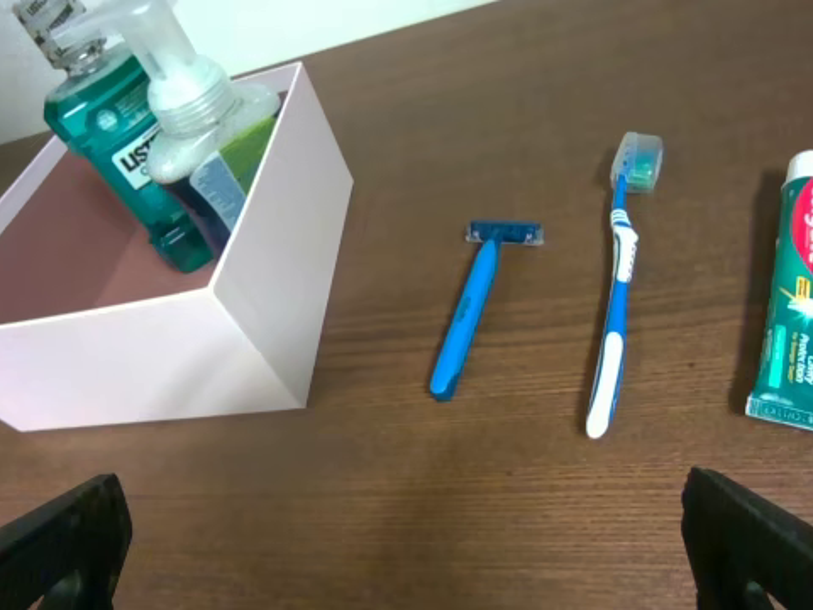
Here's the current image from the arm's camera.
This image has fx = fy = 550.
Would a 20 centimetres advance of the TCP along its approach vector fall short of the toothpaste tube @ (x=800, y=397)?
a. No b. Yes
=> a.
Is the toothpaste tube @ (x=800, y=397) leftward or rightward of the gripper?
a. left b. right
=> b.
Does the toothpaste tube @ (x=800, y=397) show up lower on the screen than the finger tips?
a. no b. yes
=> a.
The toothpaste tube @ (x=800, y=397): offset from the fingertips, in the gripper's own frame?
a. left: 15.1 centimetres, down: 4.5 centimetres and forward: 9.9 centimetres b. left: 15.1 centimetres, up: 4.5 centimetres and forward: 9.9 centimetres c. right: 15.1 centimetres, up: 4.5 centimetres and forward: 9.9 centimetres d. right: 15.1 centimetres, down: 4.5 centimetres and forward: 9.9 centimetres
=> d.
